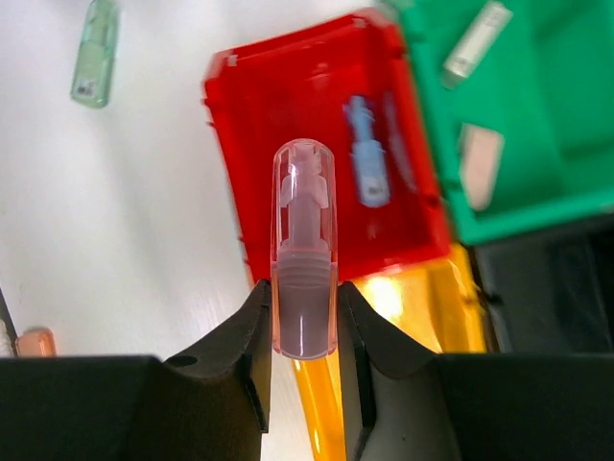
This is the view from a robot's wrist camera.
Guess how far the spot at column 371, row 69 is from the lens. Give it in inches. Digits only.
10.6
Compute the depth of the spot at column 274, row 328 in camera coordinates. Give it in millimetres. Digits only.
131
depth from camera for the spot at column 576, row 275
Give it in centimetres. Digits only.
29.3
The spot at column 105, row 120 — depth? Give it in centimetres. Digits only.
31.1
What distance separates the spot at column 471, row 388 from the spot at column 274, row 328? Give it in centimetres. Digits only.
10.3
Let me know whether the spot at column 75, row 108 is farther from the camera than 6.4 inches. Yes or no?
Yes
